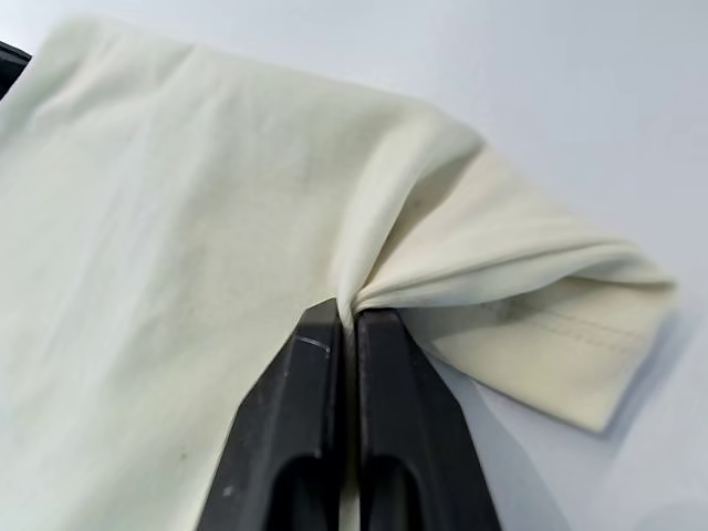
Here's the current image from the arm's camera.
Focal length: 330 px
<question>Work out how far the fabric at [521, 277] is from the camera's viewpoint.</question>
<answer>0.080 m.</answer>
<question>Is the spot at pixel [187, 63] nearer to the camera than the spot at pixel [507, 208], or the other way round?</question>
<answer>The spot at pixel [507, 208].</answer>
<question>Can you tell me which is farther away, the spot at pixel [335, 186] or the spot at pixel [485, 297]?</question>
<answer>The spot at pixel [335, 186].</answer>
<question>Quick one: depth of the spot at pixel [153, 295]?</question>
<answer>0.109 m.</answer>
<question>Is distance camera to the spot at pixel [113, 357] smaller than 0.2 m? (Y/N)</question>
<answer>Y.</answer>
